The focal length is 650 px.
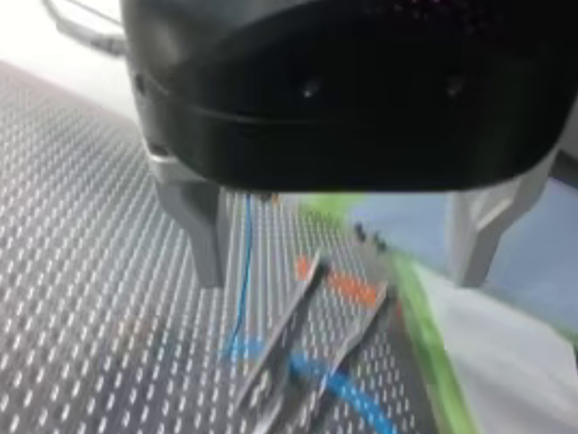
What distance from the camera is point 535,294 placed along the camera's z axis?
1013mm

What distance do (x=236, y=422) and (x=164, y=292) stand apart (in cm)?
13.5

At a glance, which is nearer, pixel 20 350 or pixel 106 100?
pixel 20 350

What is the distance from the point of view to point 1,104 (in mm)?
681

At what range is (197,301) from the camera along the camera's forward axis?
19.94 inches

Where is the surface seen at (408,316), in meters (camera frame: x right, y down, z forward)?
(0.127, 0.105, 0.690)

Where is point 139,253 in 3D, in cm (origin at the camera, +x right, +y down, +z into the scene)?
(-12.2, 3.0, 53.3)

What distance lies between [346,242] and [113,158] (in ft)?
0.973

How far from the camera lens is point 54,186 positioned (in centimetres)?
56.8

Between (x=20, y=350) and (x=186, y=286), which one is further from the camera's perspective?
(x=186, y=286)

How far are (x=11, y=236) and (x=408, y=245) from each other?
2.048 feet

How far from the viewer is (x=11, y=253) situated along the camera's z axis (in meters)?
0.448

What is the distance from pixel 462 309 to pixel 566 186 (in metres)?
0.676

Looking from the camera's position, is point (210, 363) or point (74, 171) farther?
point (74, 171)

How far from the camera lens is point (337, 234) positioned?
2.724 ft

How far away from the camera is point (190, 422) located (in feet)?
1.242

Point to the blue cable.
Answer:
(246, 262)

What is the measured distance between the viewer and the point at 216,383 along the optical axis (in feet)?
1.390

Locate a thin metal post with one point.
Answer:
(287, 344)
